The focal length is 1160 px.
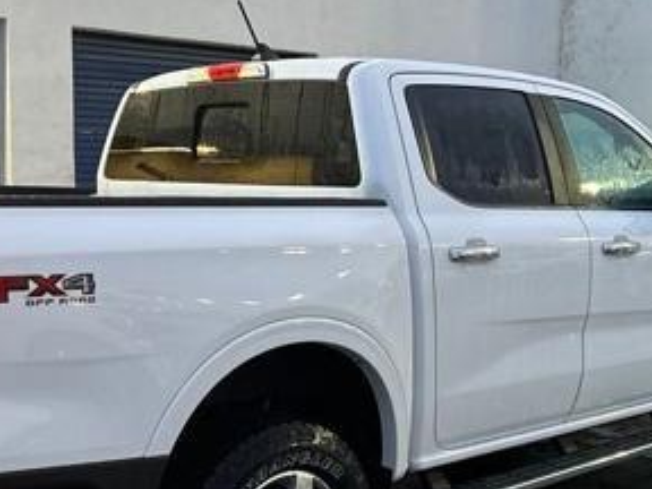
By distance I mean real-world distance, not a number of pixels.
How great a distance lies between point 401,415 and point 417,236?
0.60 meters

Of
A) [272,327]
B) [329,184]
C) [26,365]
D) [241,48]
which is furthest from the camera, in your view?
[241,48]

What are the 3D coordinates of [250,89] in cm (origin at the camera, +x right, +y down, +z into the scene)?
(-29, -58, 439)

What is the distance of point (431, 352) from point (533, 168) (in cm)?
102

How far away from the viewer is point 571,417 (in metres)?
4.70

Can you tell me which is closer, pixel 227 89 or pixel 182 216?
pixel 182 216

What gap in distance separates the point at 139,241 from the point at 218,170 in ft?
4.78

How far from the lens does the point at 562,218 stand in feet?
14.8

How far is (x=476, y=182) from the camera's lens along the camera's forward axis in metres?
4.26

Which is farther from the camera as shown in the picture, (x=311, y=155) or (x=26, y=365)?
(x=311, y=155)

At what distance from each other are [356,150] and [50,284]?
1.47m

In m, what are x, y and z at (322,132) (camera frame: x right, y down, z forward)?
(-0.01, -0.39, 4.11)

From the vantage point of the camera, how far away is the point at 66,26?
1018cm

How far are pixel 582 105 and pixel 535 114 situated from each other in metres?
0.39

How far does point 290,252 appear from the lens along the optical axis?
342cm

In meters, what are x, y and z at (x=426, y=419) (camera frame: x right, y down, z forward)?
(0.34, 0.60, 3.96)

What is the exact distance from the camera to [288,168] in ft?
13.7

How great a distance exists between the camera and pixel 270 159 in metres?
4.26

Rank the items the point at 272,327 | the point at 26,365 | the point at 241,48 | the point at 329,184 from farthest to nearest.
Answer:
the point at 241,48, the point at 329,184, the point at 272,327, the point at 26,365

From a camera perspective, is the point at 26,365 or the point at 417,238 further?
the point at 417,238

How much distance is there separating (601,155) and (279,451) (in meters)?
2.25

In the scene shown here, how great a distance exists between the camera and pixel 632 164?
16.6 feet

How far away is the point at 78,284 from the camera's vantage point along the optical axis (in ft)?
9.41
